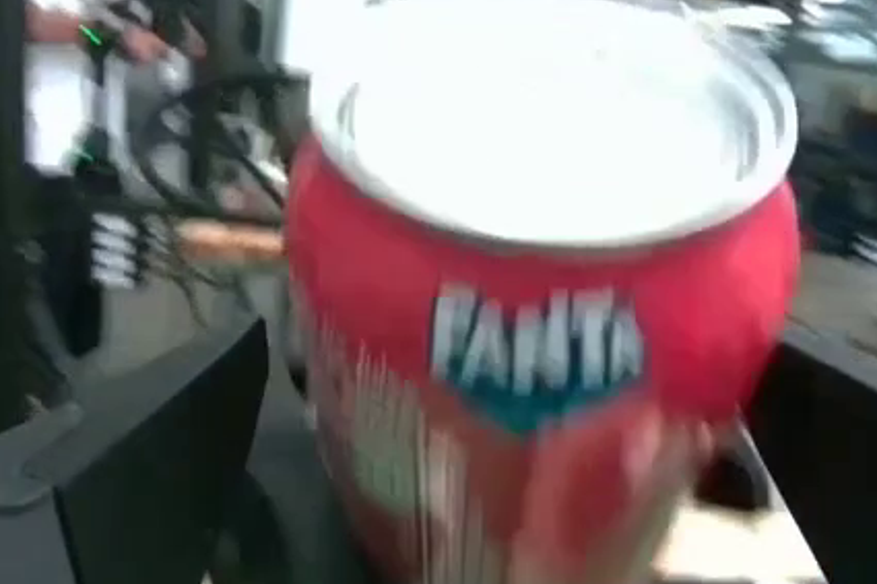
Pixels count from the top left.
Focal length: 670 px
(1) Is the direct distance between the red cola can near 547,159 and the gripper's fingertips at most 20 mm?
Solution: no
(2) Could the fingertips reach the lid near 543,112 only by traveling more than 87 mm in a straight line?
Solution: no
